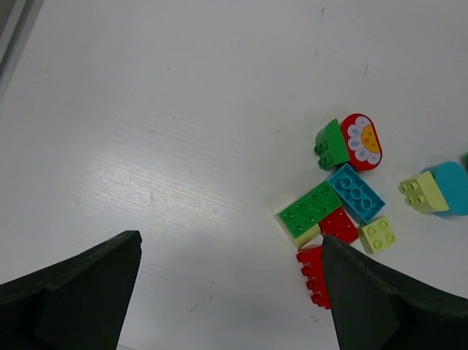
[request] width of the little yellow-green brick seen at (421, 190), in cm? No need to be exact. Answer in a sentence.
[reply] The little yellow-green brick seen at (421, 190) is roughly 4 centimeters across.
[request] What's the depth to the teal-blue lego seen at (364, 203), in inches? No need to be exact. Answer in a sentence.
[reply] The teal-blue lego seen at (364, 203) lies at roughly 15 inches from the camera.
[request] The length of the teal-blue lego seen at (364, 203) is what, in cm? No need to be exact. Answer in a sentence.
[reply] The estimated length of the teal-blue lego seen at (364, 203) is 7 centimeters.
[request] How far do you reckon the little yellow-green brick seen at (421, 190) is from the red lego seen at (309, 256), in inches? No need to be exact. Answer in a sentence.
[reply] The little yellow-green brick seen at (421, 190) and the red lego seen at (309, 256) are 6 inches apart.
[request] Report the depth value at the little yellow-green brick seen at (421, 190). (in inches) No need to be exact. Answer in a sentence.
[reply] The estimated depth of the little yellow-green brick seen at (421, 190) from the camera is 14 inches.
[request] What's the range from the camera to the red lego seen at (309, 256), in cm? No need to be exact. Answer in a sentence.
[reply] The distance between the lens and the red lego seen at (309, 256) is 34 centimeters.
